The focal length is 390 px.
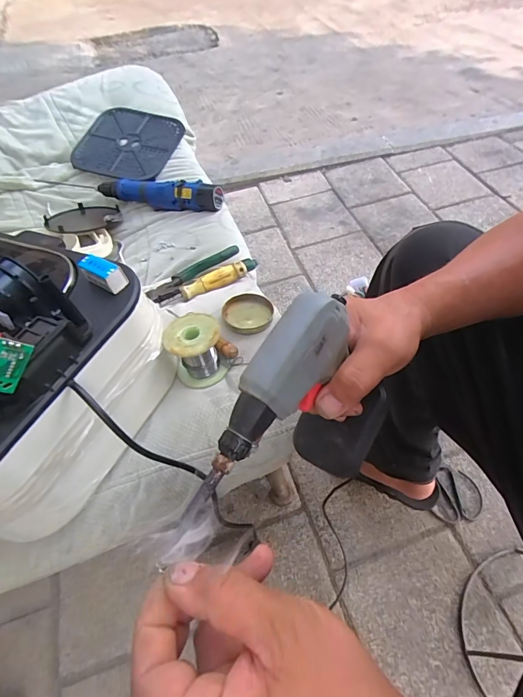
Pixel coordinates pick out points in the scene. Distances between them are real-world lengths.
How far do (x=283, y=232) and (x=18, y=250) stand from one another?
0.928 meters

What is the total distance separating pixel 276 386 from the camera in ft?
0.752

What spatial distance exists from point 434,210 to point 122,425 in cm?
126.4

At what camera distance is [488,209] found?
1271mm

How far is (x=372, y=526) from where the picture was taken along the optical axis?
76.4 cm

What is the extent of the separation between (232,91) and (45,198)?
1423 millimetres

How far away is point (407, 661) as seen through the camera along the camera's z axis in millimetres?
641

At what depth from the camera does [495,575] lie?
702 millimetres

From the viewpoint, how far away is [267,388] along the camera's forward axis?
227mm

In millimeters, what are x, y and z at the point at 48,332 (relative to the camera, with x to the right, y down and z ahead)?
(-171, -13, 315)

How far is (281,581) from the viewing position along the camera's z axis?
2.368 ft

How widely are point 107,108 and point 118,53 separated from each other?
65.97 inches

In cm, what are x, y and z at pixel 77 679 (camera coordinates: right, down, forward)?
(-31.2, 56.1, 66.5)

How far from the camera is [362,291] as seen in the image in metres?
0.886

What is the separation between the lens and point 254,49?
2.103 meters

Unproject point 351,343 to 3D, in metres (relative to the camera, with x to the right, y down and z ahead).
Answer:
(0.069, -0.004, 0.299)

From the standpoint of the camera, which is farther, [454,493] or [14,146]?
[14,146]

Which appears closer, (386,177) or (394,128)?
(386,177)

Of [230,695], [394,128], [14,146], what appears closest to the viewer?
[230,695]

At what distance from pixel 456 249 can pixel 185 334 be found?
326mm

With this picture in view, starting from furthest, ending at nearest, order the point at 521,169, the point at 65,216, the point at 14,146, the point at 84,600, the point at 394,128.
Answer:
the point at 394,128 > the point at 521,169 > the point at 14,146 > the point at 65,216 > the point at 84,600

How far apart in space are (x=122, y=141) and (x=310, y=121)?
1.063 m

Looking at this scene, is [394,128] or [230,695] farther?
[394,128]
